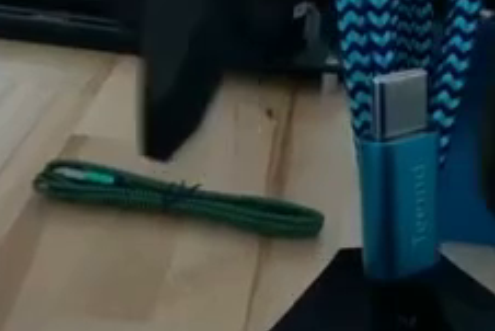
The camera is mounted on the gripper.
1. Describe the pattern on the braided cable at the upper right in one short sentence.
It has a zigzag pattern of light blue and dark stripes.
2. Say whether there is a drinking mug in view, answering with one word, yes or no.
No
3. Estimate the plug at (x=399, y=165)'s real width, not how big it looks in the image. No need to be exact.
The true width of the plug at (x=399, y=165) is 1 centimetre.
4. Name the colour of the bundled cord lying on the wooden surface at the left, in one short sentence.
The bundled cord is dark green.
